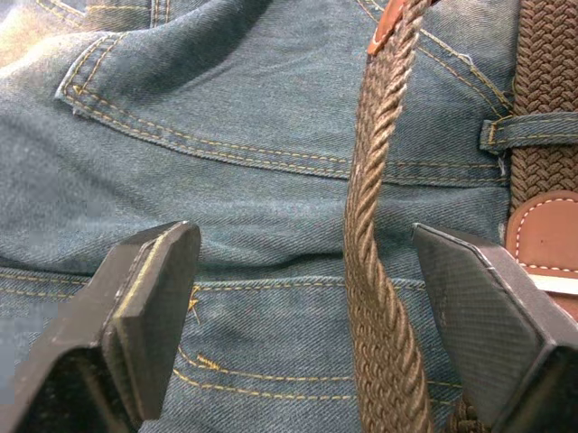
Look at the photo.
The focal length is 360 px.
Question: How much more distant from the viewpoint is the surface at (221, 17) than the raised strap at (371, 225)?
Answer: Depth difference is 0.10 m.

Question: How far is the raised strap at (371, 225) away from the surface at (122, 207)?
Answer: My estimate is 0.12 m.

Question: Which object has the greater depth, the surface at (518, 266) or the surface at (122, 207)?
Answer: The surface at (122, 207).

Question: What's the distance from my viewpoint to the surface at (330, 18)?
Answer: It's about 0.20 m away.

Question: Is the surface at (457, 13) or is the surface at (525, 231) the farther one from the camera?
Answer: the surface at (457, 13)

